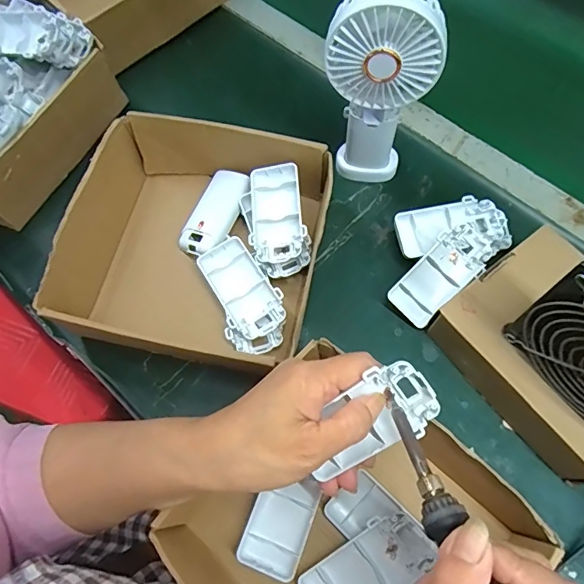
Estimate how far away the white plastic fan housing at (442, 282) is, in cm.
40.5
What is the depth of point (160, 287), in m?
0.380
